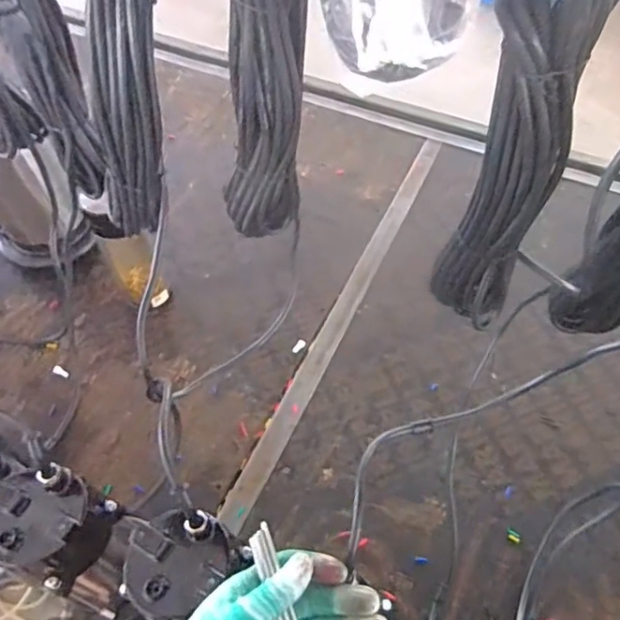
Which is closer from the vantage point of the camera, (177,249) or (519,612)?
(519,612)

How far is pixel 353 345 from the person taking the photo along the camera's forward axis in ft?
2.82

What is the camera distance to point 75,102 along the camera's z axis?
56.3cm

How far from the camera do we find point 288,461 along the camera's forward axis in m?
0.75

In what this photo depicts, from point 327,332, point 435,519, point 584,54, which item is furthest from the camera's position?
point 327,332

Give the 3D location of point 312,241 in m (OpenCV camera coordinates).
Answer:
(0.009, -0.121, 1.001)

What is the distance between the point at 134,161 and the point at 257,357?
38.1cm

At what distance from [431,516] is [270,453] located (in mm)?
230

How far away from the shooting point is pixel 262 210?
1.870ft

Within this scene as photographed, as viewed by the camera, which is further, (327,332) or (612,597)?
(327,332)

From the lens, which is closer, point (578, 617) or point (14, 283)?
point (578, 617)

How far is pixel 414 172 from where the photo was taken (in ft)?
3.60

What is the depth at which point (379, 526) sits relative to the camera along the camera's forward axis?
70.3 cm

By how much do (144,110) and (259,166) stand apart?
10.5 cm

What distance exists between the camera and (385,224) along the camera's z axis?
1.02 m

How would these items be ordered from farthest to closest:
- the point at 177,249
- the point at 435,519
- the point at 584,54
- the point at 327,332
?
the point at 177,249, the point at 327,332, the point at 435,519, the point at 584,54

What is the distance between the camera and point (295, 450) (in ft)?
2.50

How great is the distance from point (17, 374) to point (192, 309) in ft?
0.84

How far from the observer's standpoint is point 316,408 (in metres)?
0.80

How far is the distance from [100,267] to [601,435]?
0.81 m

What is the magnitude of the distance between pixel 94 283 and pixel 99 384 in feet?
0.62

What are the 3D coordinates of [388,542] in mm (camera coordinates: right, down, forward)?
(100, 294, 685)

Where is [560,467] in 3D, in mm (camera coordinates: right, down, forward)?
(346, 218, 725)
